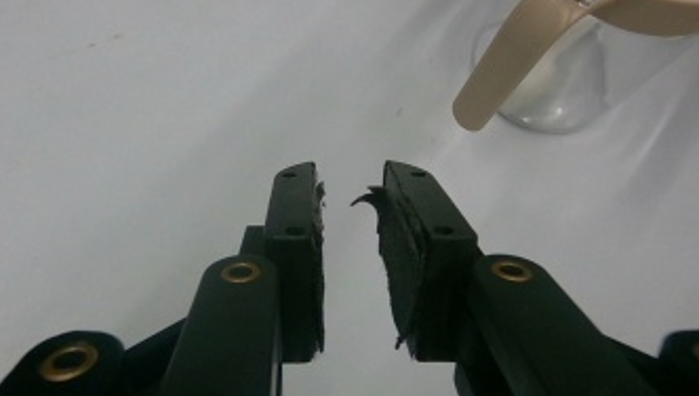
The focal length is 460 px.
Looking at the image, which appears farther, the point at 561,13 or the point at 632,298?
the point at 632,298

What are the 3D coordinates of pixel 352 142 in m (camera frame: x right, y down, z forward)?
(0.001, -0.028, 0.228)

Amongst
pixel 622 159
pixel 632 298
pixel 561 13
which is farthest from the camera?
pixel 622 159

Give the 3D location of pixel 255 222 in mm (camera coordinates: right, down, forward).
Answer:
(-43, 11, 207)

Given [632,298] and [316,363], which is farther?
[632,298]

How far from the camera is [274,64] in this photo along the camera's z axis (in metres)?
0.238

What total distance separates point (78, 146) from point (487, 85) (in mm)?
186

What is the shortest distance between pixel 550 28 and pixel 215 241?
15.3 centimetres

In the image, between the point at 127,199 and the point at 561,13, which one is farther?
the point at 127,199

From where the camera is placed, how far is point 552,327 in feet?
0.211

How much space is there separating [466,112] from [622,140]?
109mm

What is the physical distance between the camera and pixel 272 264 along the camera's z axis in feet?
0.255

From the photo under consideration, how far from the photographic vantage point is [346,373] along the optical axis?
0.621 ft

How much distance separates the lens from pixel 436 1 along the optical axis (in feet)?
0.872

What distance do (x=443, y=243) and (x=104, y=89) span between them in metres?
0.208

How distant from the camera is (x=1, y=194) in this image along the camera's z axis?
19.7 centimetres

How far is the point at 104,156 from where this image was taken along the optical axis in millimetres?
210

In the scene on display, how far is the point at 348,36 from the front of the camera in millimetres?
250

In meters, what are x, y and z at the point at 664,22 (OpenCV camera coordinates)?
(0.099, -0.055, 0.152)

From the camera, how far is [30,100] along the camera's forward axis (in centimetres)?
21.6

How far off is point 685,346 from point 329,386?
146 mm

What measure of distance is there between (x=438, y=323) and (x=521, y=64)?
11.1 cm

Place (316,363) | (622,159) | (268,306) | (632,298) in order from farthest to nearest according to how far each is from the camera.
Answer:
(622,159), (632,298), (316,363), (268,306)
